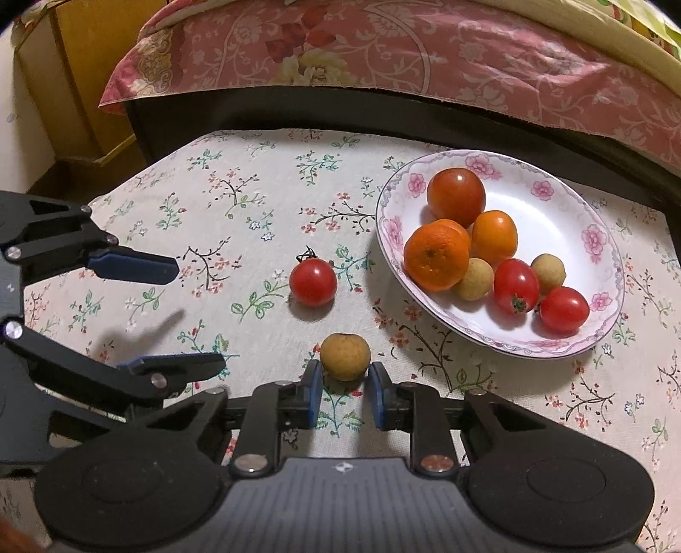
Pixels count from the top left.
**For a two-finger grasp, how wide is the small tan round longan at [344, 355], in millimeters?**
24

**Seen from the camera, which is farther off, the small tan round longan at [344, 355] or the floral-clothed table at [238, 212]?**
floral-clothed table

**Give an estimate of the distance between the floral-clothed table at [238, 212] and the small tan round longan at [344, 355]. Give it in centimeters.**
16.5

